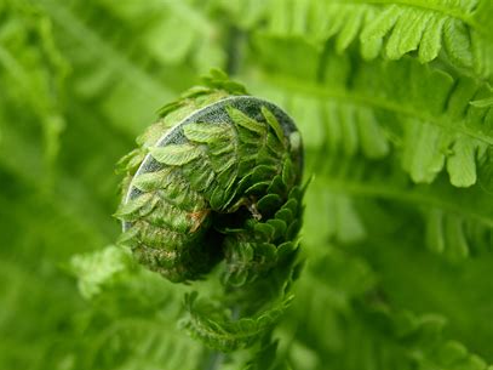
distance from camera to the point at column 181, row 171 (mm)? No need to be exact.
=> Estimated at 216 mm.
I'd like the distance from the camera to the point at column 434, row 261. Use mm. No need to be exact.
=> About 284 mm from the camera.
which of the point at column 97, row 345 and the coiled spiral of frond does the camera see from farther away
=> The point at column 97, row 345 sits farther back.
